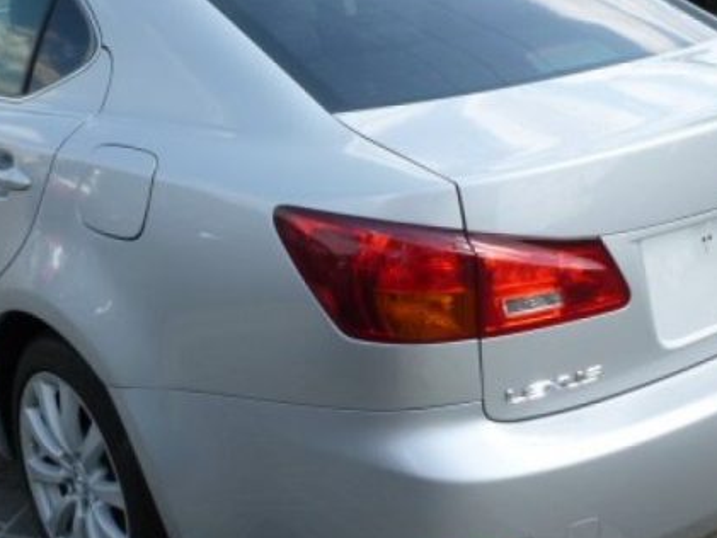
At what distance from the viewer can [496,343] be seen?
8.03ft

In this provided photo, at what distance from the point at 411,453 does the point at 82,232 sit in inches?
36.9

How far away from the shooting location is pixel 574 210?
250 centimetres

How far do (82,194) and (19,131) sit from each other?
1.28ft

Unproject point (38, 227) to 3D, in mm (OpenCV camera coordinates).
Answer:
(-726, -95, 3086)

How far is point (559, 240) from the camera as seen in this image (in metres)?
2.48

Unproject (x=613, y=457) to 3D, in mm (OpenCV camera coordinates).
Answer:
(468, 345, 2536)

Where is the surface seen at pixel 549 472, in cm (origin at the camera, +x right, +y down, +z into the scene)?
(34, 36, 247)

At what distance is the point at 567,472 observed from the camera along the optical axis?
2.49m

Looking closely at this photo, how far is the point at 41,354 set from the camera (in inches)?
124

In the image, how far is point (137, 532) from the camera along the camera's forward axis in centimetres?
299

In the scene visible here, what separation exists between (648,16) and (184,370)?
1606mm

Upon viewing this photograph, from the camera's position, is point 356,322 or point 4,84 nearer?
point 356,322

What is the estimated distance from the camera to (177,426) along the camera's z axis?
8.96 feet

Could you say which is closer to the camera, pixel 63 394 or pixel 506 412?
pixel 506 412

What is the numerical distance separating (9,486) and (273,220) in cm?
180

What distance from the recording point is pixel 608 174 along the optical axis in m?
2.55

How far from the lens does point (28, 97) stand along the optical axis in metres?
3.31

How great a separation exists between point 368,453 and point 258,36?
1.00 m

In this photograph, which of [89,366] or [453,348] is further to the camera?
[89,366]

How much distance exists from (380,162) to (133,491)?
95cm
